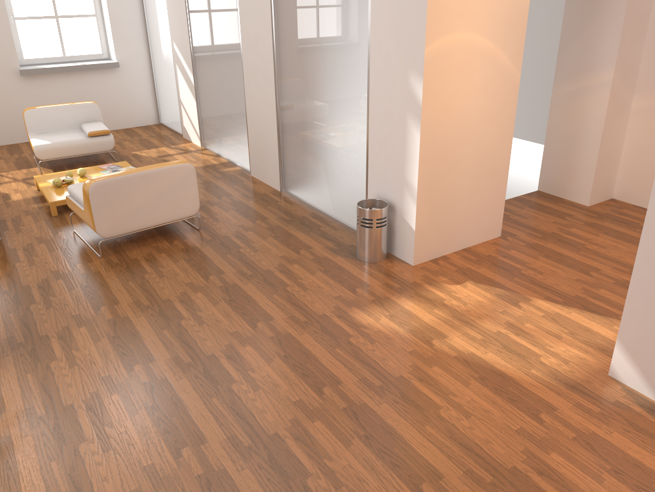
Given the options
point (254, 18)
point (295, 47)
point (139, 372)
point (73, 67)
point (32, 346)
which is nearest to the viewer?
point (139, 372)

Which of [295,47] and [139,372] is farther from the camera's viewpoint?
[295,47]

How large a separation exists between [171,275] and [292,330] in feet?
4.08

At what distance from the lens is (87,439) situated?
2785 millimetres

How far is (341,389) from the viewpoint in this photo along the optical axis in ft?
10.2

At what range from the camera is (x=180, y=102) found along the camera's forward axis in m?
8.05

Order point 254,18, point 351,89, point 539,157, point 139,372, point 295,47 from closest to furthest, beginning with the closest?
1. point 139,372
2. point 351,89
3. point 295,47
4. point 254,18
5. point 539,157

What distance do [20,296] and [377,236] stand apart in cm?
265

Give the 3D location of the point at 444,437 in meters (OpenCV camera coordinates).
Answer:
(0.57, 0.93, 2.76)

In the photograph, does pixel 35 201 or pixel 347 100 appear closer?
pixel 347 100

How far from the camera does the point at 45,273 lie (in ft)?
14.5

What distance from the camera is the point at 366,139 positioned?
457cm

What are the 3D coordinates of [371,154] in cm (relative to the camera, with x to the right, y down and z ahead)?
(36, -73, 454)

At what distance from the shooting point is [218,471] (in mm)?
2592

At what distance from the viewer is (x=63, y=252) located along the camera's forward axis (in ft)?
15.7

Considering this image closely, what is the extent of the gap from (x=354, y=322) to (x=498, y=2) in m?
2.45

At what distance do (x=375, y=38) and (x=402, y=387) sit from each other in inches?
99.4

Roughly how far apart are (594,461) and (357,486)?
1105mm

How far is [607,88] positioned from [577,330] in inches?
104

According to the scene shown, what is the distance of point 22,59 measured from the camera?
8.12 metres

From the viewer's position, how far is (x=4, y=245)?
4907mm

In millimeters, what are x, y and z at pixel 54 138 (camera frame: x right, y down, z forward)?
(-3334, -1314, 6916)

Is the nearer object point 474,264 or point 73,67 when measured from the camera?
point 474,264
